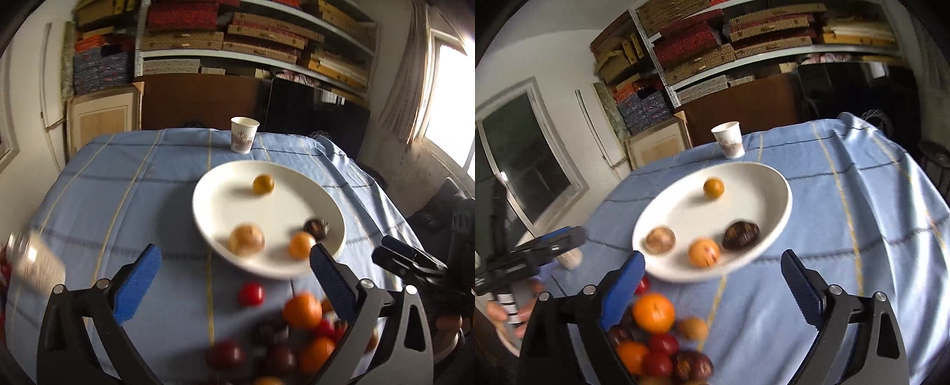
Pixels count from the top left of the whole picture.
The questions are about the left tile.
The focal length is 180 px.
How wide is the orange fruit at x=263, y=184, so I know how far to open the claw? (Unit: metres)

0.041 m

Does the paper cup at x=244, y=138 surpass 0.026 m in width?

yes

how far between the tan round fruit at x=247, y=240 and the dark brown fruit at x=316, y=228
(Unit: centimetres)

12.1 cm

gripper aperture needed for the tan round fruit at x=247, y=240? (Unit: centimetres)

4.7 cm

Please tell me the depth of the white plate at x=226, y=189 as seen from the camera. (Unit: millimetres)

331 mm

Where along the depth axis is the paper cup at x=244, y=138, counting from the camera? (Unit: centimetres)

44.5 cm

